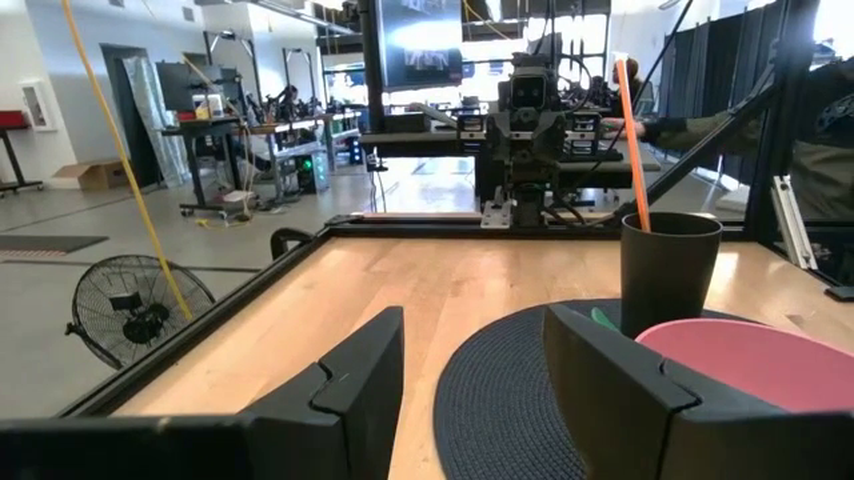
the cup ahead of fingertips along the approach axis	0.22 m
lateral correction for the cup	right
